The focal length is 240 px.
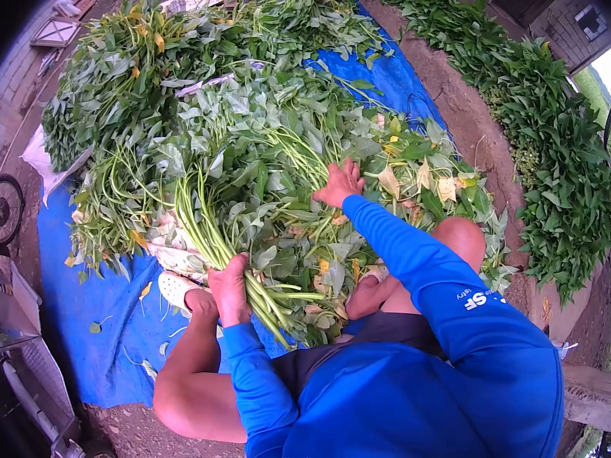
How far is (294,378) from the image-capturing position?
16.66 inches

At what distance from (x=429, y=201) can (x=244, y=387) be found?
0.676 m

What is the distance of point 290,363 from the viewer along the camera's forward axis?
1.483ft

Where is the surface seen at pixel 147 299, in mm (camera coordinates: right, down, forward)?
(-605, 261, 714)

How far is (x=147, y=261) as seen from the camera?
0.731m

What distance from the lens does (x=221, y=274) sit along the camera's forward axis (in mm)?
414

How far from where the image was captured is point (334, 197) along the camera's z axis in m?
0.549

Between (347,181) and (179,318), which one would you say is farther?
(179,318)

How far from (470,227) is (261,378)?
0.470 m

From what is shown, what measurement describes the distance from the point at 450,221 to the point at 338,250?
1.120ft

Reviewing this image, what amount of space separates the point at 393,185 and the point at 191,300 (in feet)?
2.295

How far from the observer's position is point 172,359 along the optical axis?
38.6cm

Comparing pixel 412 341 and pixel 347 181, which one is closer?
pixel 412 341

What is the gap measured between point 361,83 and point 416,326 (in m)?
0.986

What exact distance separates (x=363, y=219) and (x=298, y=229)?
0.313 metres

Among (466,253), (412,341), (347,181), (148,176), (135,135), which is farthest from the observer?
(148,176)

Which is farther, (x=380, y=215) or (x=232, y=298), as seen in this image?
(x=380, y=215)

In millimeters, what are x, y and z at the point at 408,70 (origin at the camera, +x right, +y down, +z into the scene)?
(514, -824, 924)

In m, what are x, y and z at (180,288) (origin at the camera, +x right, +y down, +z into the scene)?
(-0.417, 0.192, 0.681)

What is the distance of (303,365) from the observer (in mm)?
486

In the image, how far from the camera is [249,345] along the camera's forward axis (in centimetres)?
36.5

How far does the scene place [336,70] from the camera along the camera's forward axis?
35.67 inches

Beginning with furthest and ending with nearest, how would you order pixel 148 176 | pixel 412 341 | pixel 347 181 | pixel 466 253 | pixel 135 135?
pixel 148 176
pixel 135 135
pixel 347 181
pixel 412 341
pixel 466 253
